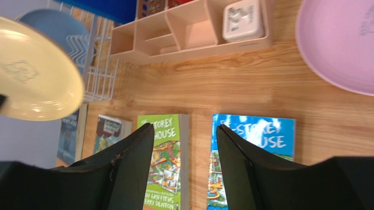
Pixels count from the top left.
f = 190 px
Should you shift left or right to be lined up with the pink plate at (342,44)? Right
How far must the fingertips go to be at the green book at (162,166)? ~26.7 centimeters
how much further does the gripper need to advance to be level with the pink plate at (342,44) ~13.9 centimeters
